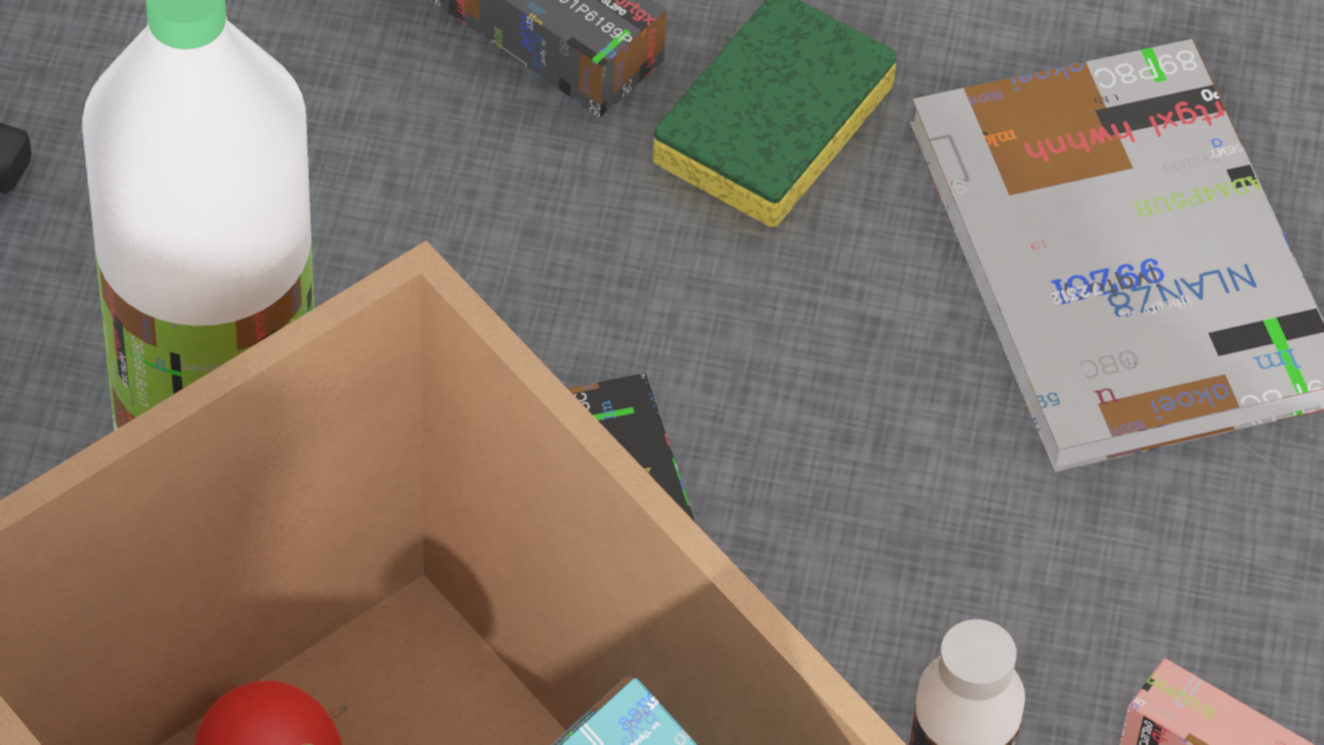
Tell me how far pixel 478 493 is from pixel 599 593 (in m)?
0.08

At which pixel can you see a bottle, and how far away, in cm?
[194,201], 180.4 cm

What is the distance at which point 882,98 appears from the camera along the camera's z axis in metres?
2.15

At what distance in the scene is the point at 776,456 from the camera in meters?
2.03

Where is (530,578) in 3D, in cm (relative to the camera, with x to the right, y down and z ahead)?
(-5.4, 8.4, 188.3)

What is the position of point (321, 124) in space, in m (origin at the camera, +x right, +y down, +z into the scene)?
(-0.156, -0.114, 2.127)

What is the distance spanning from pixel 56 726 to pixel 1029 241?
1.654ft

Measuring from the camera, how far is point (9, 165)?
208.1 centimetres

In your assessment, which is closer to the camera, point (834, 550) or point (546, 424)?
point (546, 424)

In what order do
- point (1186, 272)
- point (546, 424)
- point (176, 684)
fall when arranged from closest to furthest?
point (546, 424) < point (176, 684) < point (1186, 272)

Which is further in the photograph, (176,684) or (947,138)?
(947,138)

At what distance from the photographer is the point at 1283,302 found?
2.07 meters

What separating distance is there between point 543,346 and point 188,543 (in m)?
0.28

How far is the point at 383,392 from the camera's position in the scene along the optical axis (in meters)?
1.85

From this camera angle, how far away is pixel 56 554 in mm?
1770

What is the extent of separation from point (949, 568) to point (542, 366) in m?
0.29

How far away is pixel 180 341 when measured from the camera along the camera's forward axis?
187.9 centimetres

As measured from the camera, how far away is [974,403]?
2050 millimetres
